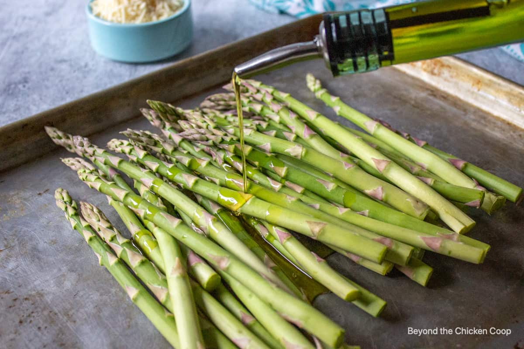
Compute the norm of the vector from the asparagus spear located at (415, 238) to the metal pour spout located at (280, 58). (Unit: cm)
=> 12.2 cm
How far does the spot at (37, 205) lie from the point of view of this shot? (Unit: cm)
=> 45.4 cm
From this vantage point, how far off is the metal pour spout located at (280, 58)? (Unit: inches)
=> 14.6 in
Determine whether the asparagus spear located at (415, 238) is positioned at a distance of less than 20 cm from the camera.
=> No
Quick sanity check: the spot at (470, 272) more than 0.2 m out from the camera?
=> Yes
